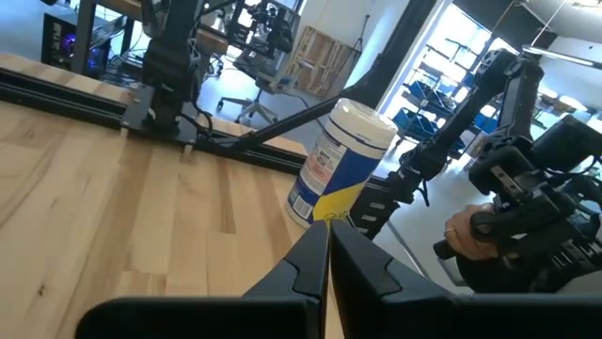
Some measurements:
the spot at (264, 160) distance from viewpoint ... 64 centimetres
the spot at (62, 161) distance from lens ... 40 centimetres
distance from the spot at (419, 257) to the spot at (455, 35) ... 384 centimetres
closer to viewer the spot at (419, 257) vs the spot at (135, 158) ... the spot at (135, 158)
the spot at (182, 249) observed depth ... 37 centimetres
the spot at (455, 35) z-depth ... 466 centimetres
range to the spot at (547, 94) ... 508 centimetres
